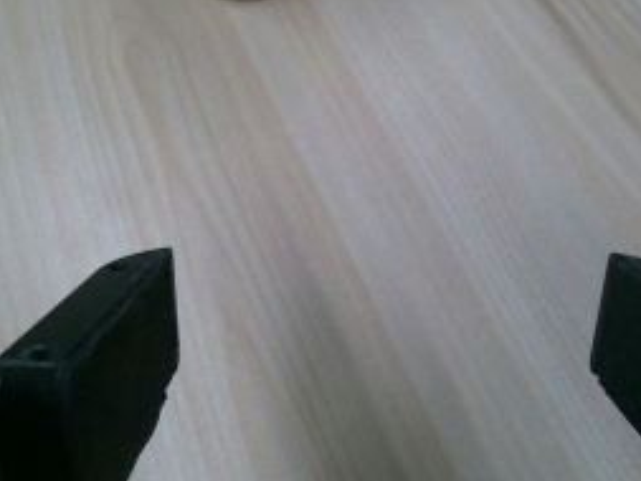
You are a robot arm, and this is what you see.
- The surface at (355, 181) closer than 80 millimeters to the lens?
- no
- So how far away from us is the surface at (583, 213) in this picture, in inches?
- around 6.5 inches
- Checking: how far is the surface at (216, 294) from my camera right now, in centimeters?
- around 16.3 centimeters
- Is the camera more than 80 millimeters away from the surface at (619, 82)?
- yes
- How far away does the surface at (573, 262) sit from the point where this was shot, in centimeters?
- around 16.0 centimeters
